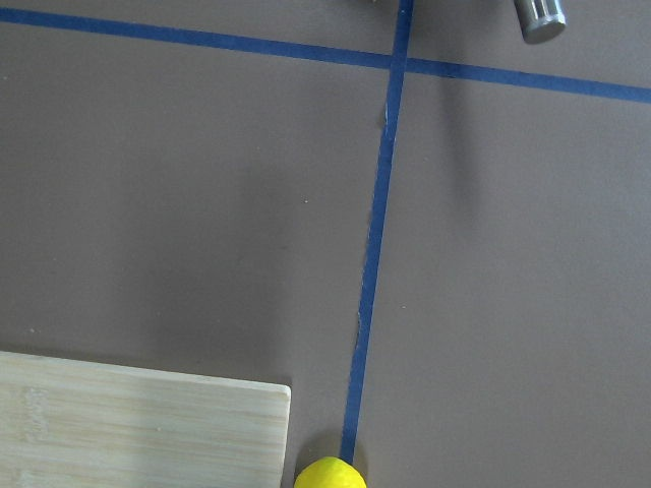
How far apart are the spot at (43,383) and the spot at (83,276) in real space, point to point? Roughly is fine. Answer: approx. 3 in
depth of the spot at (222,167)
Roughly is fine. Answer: approx. 13 in
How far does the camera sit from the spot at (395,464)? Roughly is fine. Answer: approx. 13 in
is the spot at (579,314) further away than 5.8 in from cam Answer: yep
